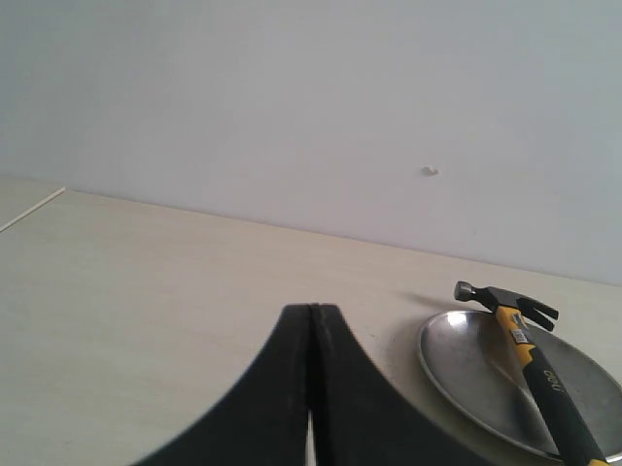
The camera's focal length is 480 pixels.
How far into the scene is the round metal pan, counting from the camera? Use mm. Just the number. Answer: 485
